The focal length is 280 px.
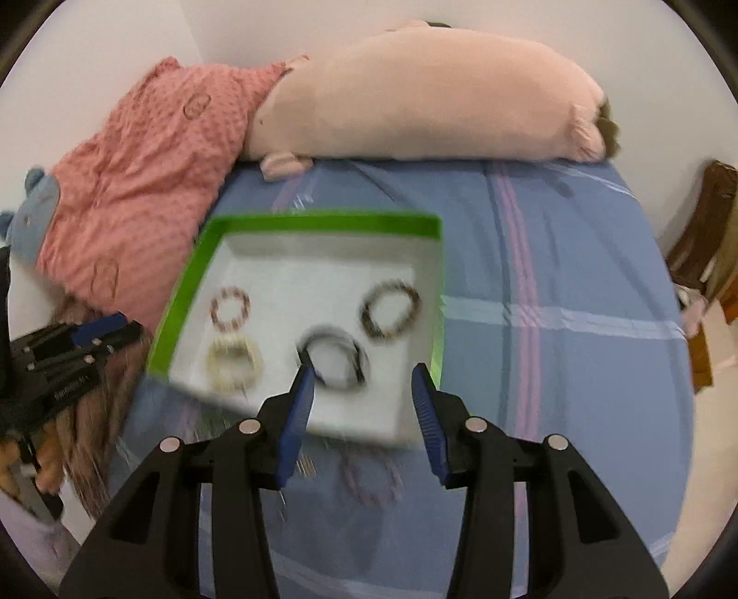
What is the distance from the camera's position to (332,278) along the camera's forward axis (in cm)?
33.3

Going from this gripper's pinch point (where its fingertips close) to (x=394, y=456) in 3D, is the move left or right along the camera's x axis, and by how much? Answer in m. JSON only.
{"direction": "right", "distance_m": 0.026}

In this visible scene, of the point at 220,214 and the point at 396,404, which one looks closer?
the point at 396,404

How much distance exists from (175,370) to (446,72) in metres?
0.528

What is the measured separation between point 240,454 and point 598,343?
1.162 feet

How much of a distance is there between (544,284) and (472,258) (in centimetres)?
9.7

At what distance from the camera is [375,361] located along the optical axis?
27.8 centimetres

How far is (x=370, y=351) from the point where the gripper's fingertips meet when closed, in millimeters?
156

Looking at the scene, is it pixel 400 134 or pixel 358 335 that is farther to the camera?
pixel 400 134

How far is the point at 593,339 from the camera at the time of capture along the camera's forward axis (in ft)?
0.811

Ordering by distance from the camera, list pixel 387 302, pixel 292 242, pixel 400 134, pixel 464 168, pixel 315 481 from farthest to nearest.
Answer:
pixel 464 168
pixel 400 134
pixel 292 242
pixel 387 302
pixel 315 481

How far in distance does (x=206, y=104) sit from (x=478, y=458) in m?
0.575

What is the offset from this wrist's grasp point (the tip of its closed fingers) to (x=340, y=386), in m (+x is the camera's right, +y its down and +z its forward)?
(-0.024, 0.048, 0.143)

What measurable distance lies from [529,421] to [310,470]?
8.56 inches

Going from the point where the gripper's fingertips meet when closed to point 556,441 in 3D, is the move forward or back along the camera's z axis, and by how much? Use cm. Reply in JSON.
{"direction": "back", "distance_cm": 6.9}

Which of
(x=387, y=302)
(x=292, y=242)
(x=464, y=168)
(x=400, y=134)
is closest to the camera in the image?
(x=387, y=302)

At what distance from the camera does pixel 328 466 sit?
0.235m

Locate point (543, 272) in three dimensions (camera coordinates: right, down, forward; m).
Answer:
(0.219, -0.035, 0.298)

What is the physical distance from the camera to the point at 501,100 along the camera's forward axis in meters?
0.292

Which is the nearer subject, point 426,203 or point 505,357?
point 505,357

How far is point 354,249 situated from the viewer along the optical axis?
327 millimetres

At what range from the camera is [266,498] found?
223mm

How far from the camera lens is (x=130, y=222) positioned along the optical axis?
0.971 ft

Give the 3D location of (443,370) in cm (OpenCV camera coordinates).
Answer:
(7.8, 6.8, 26.6)

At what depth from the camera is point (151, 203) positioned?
33.0 cm

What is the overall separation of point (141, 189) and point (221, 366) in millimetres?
311

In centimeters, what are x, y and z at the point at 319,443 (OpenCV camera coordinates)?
(-4.3, 13.8, 24.7)
